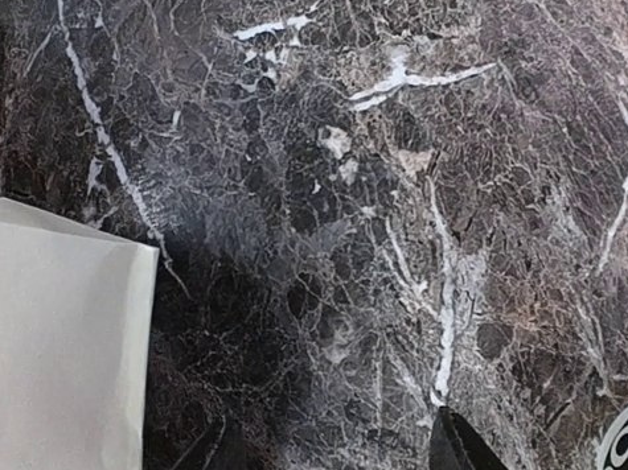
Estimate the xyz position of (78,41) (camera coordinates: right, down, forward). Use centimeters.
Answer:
(-14.6, -11.5, 23.4)

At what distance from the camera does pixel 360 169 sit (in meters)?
0.20

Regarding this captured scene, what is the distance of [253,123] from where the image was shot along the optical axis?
20.7cm

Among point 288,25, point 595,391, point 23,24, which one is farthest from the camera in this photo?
point 23,24

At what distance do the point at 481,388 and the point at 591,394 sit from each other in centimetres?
5.3

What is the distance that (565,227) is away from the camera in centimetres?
17.8

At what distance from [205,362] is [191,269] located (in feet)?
0.14

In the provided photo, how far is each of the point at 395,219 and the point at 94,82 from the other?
18.3cm

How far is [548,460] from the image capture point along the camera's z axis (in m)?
0.17

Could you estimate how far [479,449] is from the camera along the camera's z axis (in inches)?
2.94

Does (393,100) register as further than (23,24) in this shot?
No

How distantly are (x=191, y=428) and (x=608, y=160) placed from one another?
23.4cm

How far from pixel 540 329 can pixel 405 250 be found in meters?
0.07

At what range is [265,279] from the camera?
20.1cm

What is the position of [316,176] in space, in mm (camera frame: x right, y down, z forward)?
(1, -26, 200)

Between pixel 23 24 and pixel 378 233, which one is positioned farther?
pixel 23 24

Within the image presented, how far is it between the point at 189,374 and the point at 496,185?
16.5 cm

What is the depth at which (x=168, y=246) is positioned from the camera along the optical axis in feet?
0.69

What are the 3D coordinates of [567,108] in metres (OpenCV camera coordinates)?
(0.117, -0.057, 0.180)

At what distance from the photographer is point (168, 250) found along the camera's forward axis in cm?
21.1

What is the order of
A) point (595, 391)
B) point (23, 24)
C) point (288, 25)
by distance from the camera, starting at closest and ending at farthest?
point (595, 391)
point (288, 25)
point (23, 24)

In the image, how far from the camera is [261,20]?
211mm
